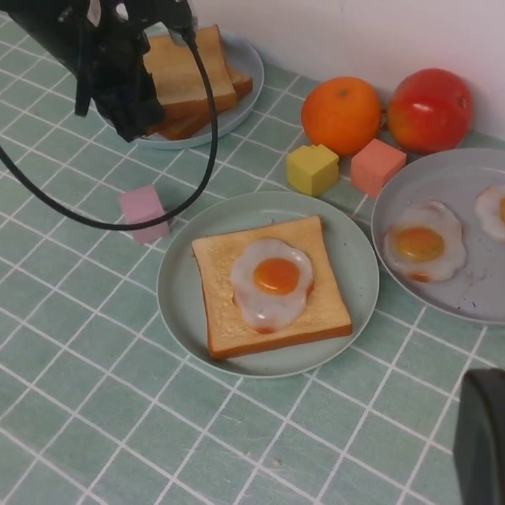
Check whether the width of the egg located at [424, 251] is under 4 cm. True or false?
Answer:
false
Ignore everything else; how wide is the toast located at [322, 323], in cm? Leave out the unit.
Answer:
11.0
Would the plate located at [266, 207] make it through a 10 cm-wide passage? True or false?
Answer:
false
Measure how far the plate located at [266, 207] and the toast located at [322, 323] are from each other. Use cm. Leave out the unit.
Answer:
14.2
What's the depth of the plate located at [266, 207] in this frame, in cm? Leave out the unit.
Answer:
59.3
